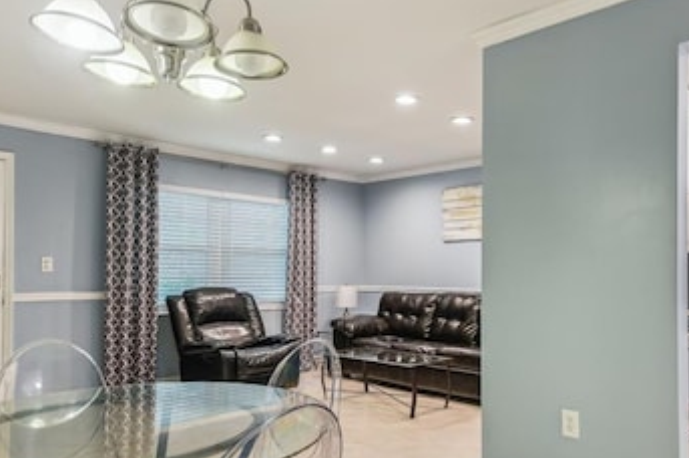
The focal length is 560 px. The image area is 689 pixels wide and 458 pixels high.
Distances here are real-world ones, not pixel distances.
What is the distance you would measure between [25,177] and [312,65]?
2.78 metres

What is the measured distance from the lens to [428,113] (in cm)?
435

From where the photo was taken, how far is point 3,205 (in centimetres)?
464

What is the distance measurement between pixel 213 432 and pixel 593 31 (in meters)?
2.24

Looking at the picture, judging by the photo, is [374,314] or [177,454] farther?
[374,314]

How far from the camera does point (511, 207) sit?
2.68 m

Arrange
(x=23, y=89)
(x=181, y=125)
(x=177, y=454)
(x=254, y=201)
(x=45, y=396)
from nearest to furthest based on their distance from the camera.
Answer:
(x=177, y=454)
(x=45, y=396)
(x=23, y=89)
(x=181, y=125)
(x=254, y=201)

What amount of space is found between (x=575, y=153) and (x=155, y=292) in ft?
13.2

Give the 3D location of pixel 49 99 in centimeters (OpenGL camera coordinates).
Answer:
(-206, 90, -423)

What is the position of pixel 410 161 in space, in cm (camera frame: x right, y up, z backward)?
(76, 73, -620)

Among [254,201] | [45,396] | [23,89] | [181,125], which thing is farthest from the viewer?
[254,201]

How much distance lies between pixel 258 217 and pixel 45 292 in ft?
7.36

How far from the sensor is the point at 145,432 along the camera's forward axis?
1794 millimetres

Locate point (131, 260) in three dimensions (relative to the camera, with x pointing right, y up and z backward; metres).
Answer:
(-1.85, -0.29, -5.13)

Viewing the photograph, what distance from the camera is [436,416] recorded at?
4286 mm

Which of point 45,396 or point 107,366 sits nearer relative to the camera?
point 45,396

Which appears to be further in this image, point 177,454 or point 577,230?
point 577,230

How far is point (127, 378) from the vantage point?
16.4 feet

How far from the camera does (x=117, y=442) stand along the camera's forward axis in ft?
5.49

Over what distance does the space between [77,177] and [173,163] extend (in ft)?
3.10

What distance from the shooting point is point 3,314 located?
15.0ft

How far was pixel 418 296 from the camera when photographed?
19.6 ft

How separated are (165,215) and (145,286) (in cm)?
80
